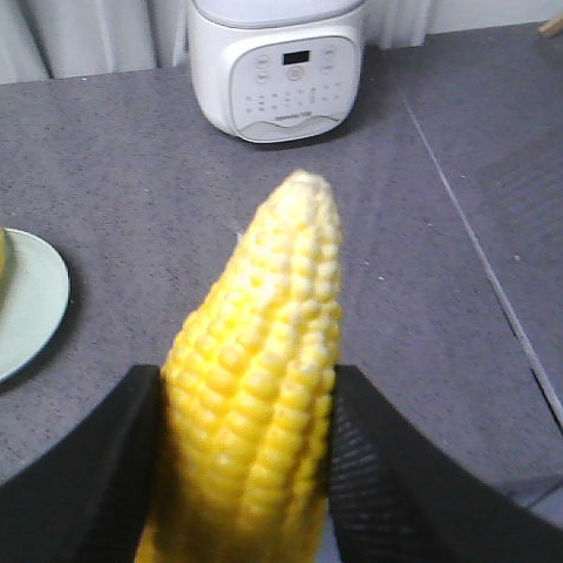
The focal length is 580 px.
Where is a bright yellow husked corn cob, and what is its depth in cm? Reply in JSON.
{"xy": [239, 492], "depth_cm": 10.3}
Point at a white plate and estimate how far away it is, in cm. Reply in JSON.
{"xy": [31, 302], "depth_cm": 58.1}
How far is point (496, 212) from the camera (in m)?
0.650
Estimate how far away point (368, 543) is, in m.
0.086
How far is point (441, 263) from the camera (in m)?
0.610
